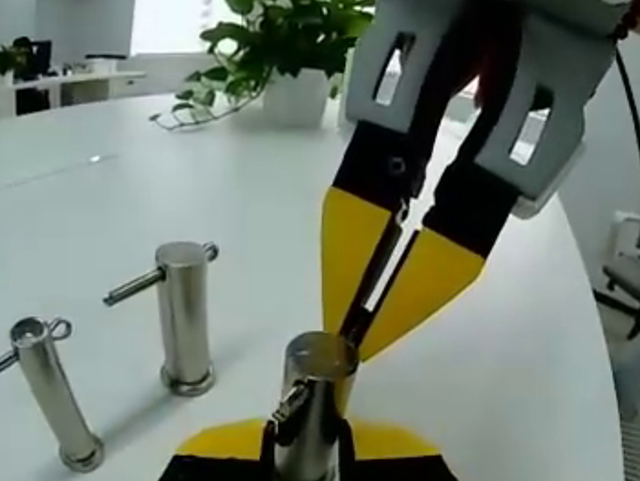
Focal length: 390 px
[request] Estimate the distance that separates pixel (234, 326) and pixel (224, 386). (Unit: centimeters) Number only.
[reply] 4.4
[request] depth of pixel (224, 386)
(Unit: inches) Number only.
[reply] 6.4
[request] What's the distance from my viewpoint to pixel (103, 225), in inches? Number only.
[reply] 11.0
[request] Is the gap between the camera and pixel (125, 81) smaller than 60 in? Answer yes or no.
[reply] no
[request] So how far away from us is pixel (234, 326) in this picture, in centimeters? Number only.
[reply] 20.2
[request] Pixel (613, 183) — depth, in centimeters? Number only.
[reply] 179.3
